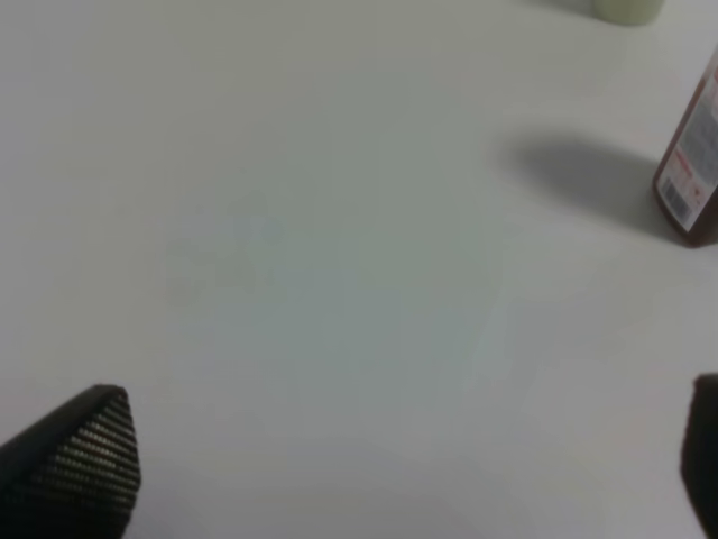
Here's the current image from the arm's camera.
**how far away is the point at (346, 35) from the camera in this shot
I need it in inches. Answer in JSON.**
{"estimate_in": 19.0}

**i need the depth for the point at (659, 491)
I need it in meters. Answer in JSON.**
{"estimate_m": 0.276}

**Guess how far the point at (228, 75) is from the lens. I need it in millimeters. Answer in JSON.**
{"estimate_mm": 455}

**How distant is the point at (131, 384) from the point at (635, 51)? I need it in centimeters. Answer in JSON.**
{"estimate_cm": 38.4}

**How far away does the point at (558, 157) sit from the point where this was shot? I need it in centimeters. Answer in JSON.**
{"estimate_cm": 40.0}

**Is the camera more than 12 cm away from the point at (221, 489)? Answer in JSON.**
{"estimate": true}

